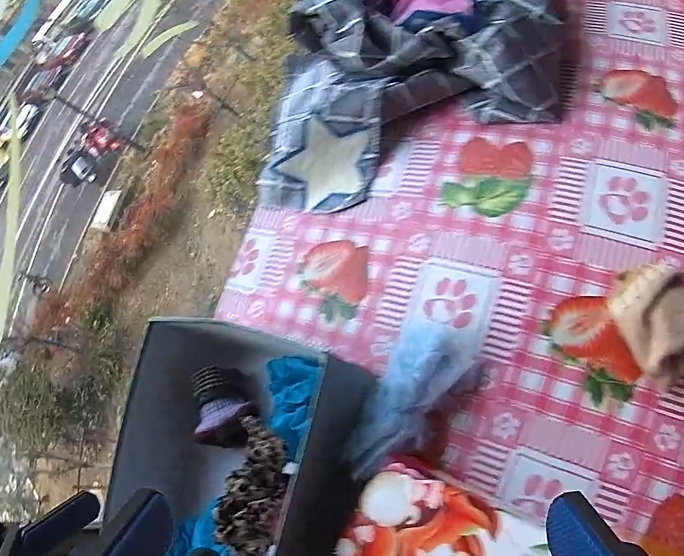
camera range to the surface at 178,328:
40.6 centimetres
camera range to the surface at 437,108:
45.0 centimetres
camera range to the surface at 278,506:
29.6 centimetres
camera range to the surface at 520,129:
39.4 centimetres
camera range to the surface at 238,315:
48.1 centimetres
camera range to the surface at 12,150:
51.8 centimetres
